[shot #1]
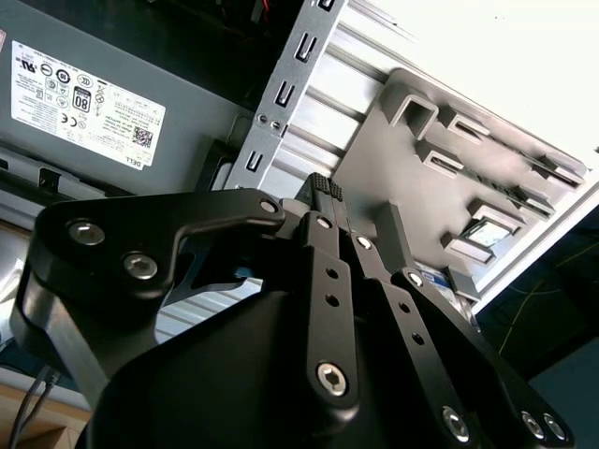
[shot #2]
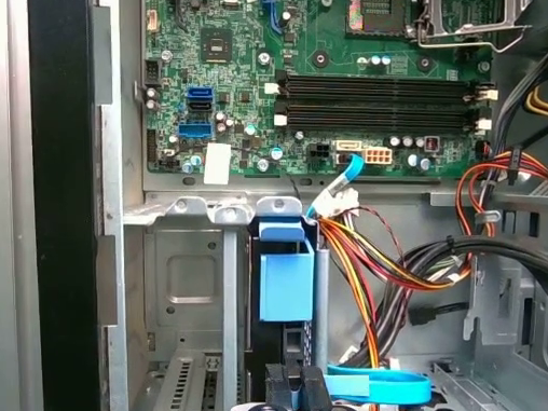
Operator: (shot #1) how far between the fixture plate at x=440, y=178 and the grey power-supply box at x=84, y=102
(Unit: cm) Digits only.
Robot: 31
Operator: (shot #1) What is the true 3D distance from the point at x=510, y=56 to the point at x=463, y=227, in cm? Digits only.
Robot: 17
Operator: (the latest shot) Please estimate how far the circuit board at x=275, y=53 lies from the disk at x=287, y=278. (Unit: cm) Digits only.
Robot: 19
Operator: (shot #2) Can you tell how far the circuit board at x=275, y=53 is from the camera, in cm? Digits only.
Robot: 29
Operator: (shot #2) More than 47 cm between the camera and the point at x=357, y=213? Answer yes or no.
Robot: No.
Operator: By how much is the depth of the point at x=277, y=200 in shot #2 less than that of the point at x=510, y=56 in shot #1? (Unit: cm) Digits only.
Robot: 15
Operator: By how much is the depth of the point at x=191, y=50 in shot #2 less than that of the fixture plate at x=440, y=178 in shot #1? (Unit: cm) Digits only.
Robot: 8
